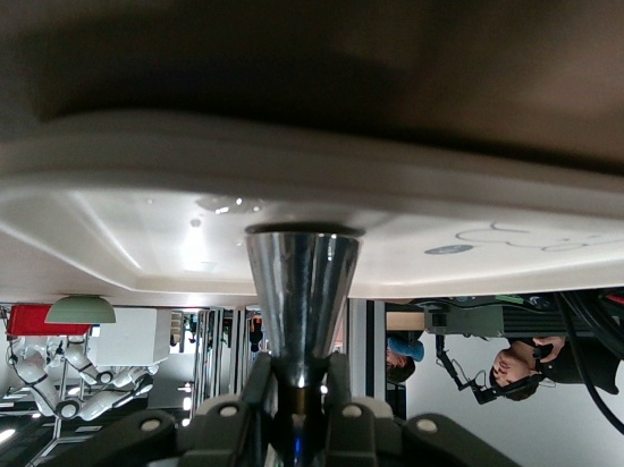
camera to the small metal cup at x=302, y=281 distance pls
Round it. About 0.13 metres from the camera.
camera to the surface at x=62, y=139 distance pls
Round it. About 0.07 metres from the camera.
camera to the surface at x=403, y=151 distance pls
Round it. About 0.07 metres from the camera.
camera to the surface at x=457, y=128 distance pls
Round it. About 0.08 metres from the camera.
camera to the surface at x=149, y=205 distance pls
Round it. About 0.12 metres from the camera.
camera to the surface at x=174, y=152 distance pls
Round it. About 0.07 metres from the camera.
